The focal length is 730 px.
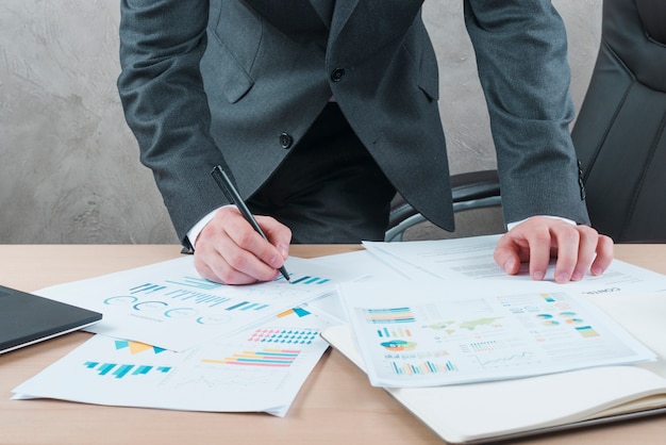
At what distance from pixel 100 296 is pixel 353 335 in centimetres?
33

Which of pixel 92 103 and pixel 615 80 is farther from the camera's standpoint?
pixel 92 103

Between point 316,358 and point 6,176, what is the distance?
5.61 ft

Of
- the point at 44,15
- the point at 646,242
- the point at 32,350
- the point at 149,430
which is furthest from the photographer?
the point at 44,15

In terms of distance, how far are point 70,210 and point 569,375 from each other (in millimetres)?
1811

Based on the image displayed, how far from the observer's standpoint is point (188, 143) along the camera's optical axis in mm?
1047

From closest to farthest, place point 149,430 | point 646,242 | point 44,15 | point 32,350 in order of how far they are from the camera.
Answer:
point 149,430 < point 32,350 < point 646,242 < point 44,15

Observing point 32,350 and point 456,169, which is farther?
point 456,169

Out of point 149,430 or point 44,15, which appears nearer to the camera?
point 149,430

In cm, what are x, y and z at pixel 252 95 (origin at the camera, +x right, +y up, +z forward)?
(-14, 23, 131)

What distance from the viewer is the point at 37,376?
60 centimetres

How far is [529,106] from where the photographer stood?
1.10 meters

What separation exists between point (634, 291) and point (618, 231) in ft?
2.13

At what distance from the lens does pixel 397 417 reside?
53 centimetres

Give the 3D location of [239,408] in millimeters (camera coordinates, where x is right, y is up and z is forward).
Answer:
(-68, -135, 534)

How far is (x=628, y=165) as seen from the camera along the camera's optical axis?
1.42 meters

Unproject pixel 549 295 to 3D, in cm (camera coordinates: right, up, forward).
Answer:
(22, -7, 74)

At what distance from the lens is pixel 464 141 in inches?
77.2

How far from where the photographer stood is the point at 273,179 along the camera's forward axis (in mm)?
1393

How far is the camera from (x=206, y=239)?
92 centimetres

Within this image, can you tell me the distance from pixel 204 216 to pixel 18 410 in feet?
1.53

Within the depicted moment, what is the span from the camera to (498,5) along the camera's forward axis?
1.18 meters

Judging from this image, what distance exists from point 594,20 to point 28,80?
1.50 metres
